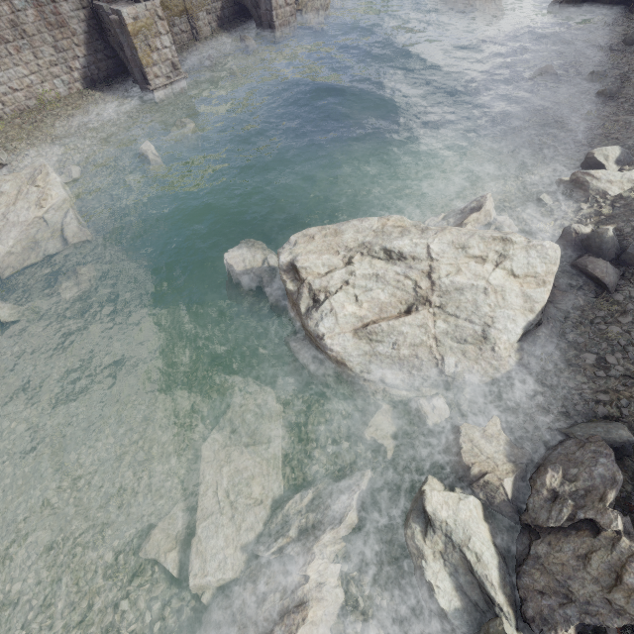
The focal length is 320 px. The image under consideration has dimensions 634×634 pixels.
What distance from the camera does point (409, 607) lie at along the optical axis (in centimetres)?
593

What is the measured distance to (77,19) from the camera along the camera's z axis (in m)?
15.7

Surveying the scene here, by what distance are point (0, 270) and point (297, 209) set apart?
11.4 metres

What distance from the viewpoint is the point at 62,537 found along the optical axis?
7.89 m

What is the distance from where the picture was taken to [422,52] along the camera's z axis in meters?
20.1

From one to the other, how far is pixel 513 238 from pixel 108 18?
21.0 meters

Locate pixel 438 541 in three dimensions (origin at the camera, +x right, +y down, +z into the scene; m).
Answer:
(2.27, 4.19, 5.92)

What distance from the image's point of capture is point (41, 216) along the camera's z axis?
12484 millimetres

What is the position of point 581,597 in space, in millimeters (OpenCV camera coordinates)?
(4060, 4319, 4875)

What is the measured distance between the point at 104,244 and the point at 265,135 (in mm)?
9671

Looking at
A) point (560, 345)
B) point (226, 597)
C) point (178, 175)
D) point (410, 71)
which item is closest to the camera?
point (226, 597)

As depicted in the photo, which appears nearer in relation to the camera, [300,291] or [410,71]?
[300,291]

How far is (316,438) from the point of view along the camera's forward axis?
858cm

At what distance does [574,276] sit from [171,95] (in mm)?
20995

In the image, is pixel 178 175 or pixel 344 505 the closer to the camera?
pixel 344 505

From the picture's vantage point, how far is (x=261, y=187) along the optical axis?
14.7 m

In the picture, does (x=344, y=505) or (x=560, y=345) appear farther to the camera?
(x=560, y=345)

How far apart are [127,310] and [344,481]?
372 inches

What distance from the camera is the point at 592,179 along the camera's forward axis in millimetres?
10242

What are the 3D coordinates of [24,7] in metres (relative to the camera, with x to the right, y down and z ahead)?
(-13.17, -13.93, 14.27)

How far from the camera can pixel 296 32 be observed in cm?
2123

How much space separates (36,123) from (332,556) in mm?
22318

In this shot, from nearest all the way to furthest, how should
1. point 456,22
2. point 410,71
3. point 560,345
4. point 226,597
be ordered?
point 226,597 → point 560,345 → point 410,71 → point 456,22
